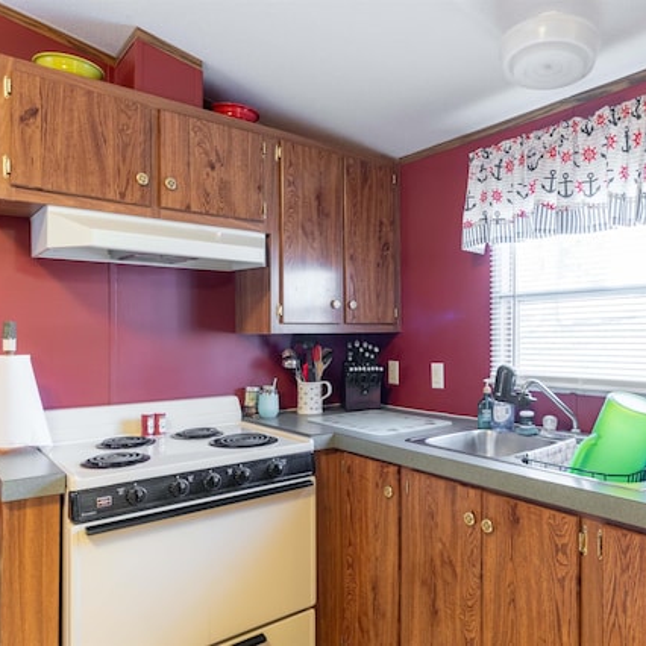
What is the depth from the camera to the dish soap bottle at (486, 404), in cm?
225.6
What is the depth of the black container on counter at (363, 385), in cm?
276.4
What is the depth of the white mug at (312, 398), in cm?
260.9
